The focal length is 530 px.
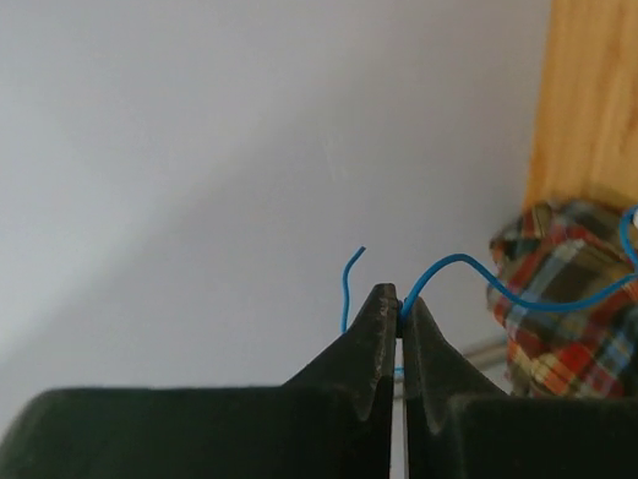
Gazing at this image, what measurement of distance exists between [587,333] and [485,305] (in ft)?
0.960

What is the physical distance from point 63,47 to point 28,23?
2.4 cm

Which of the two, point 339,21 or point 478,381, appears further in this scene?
point 339,21

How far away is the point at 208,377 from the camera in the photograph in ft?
2.049

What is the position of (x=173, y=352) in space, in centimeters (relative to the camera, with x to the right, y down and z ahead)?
(-15.1, 11.9, 59.1)

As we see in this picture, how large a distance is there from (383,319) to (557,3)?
1.606ft

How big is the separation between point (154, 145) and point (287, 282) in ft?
0.652

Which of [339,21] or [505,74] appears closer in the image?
[339,21]

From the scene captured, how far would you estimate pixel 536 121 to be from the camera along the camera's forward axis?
1.820ft

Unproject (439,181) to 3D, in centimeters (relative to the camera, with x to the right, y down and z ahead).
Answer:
(13.2, -6.3, 56.6)

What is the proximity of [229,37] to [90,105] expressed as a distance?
4.72 inches

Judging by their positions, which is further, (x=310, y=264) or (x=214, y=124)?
(x=310, y=264)

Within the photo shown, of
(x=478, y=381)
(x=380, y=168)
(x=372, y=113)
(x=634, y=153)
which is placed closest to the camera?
(x=478, y=381)

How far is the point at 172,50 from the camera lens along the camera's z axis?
0.431 metres

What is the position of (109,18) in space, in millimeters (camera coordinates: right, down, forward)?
(-151, -161, 409)

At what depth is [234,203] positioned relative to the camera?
20.34 inches

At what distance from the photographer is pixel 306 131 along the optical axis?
1.625ft

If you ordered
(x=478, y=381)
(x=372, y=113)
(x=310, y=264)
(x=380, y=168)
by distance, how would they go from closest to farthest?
(x=478, y=381), (x=372, y=113), (x=380, y=168), (x=310, y=264)

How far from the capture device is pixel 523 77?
20.56 inches

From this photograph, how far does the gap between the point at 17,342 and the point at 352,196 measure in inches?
13.34

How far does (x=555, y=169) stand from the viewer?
542 millimetres

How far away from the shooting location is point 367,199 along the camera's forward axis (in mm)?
552

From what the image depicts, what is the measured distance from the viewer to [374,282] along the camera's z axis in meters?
0.617
